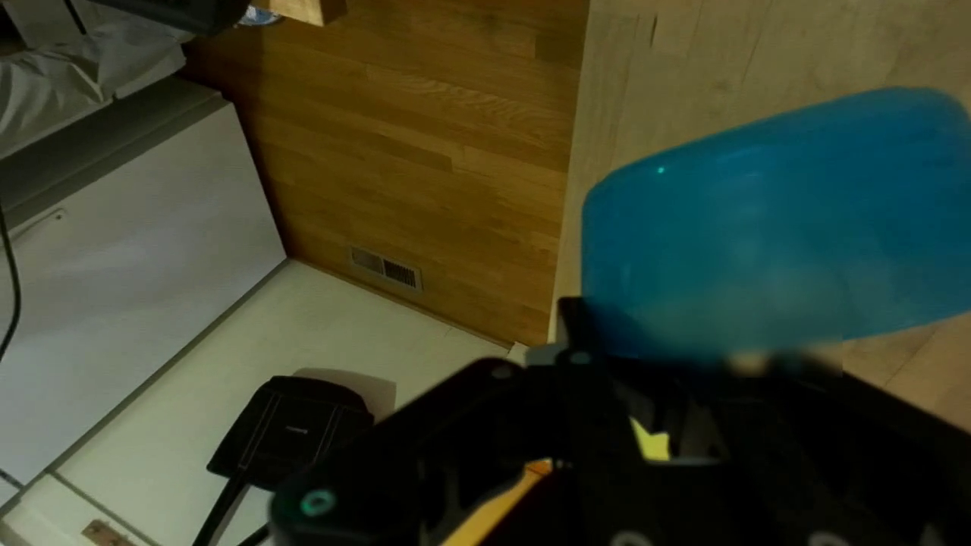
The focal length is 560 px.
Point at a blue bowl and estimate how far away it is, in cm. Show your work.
Position in the image: (766, 228)
Endpoints: (762, 120), (801, 348)
Apparent size = sqrt((801 - 762)^2 + (348 - 120)^2) = 231 px
True size: about 4.8 cm
Depth = focal length * true size / apparent size = 560 * 4.8 / 231 = 11.6 cm
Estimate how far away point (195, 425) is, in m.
1.83
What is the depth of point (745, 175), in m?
0.11
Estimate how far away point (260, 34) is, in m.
1.60
